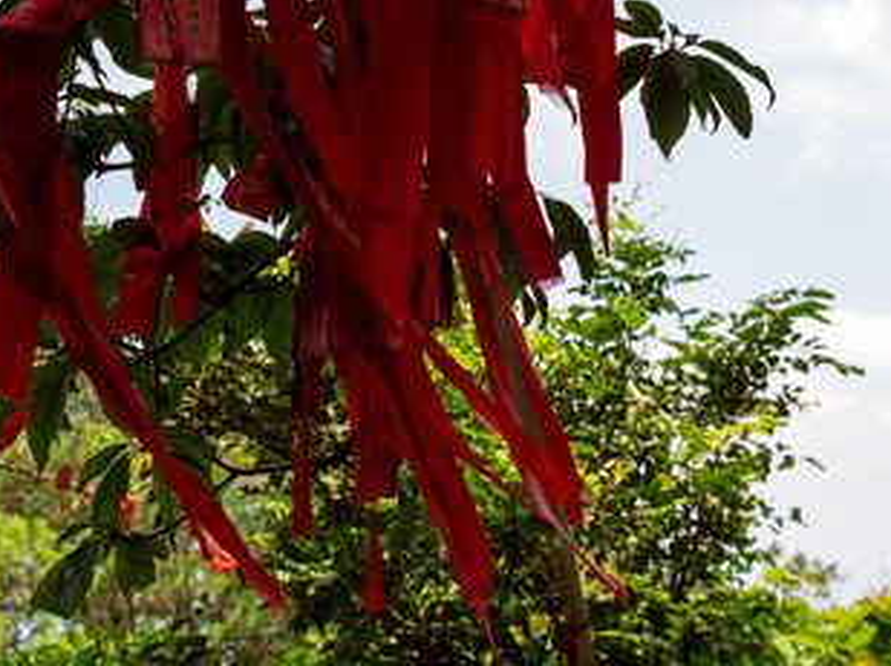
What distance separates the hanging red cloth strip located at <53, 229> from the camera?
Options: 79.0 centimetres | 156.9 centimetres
156.9 centimetres
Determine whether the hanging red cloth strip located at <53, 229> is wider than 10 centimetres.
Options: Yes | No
No
